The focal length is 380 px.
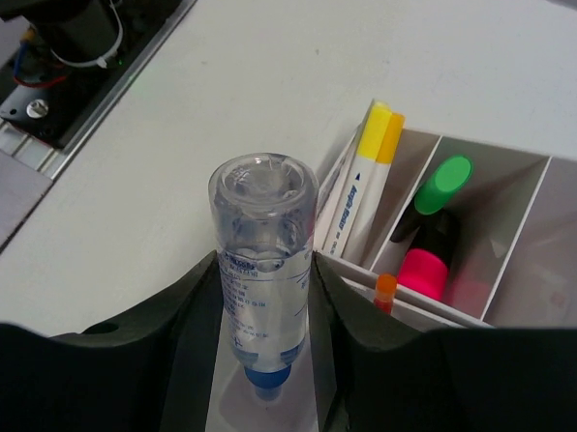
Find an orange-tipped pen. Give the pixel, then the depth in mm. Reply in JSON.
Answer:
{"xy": [386, 289], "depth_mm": 181}

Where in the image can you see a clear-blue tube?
[264, 253]

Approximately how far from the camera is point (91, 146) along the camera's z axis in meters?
0.325

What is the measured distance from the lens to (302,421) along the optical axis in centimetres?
25.5

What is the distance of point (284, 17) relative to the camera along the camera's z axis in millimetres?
364

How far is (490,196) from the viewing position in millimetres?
237

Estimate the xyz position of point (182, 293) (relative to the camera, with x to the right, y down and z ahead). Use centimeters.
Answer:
(-2.8, 2.0, 9.9)

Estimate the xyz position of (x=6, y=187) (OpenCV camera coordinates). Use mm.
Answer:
(-237, -24, 311)

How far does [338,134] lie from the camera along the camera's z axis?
1.062 ft

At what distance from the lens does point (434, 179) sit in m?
0.195

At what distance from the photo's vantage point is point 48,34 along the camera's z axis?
11.62 inches

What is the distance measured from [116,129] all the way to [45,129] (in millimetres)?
59

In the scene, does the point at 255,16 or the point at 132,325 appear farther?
the point at 255,16

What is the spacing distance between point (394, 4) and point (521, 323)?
307mm

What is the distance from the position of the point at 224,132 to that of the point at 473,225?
0.208 metres

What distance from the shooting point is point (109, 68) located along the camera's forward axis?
33.8 cm

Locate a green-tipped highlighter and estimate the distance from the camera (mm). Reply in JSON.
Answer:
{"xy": [444, 182], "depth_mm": 193}

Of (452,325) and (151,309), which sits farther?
(452,325)

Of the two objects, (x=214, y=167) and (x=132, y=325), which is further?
(x=214, y=167)

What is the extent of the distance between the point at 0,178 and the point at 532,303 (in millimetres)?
408
